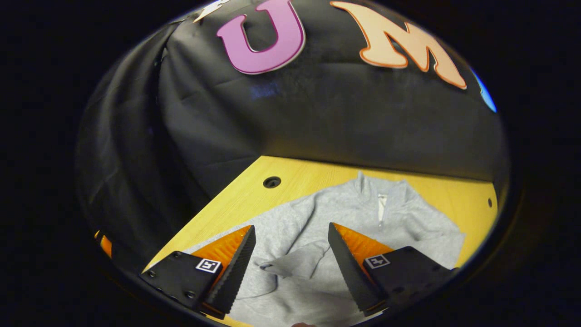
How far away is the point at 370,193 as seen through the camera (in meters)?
0.296

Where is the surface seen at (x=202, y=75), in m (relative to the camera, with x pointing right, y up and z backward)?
(-0.283, 0.331, -0.307)

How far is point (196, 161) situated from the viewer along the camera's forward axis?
1.831 ft

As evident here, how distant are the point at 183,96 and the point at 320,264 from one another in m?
0.663

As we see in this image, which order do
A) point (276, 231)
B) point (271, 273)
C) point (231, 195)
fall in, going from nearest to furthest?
point (271, 273) → point (276, 231) → point (231, 195)

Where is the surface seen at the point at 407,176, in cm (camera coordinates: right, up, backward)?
(35.1, -3.3, -33.5)

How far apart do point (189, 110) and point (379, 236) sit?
68.3cm

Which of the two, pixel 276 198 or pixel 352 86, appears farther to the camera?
pixel 276 198

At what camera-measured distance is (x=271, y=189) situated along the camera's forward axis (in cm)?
40.1

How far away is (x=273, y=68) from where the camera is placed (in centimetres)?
29.1

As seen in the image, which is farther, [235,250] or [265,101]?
[265,101]

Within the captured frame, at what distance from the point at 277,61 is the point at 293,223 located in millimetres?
428

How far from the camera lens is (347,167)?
1.406ft

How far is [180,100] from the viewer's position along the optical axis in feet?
1.181

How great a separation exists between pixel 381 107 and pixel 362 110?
0.175ft

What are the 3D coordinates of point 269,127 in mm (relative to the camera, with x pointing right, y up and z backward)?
(-69, 142, -445)

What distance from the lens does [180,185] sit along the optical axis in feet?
2.076

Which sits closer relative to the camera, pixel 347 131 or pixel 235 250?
pixel 235 250

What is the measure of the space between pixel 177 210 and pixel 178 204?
0.173 feet

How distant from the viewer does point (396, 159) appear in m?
0.338

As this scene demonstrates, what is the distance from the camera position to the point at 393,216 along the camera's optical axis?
23.5 centimetres

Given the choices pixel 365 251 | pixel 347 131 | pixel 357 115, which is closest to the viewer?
pixel 365 251

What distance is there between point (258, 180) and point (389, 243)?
39.7cm
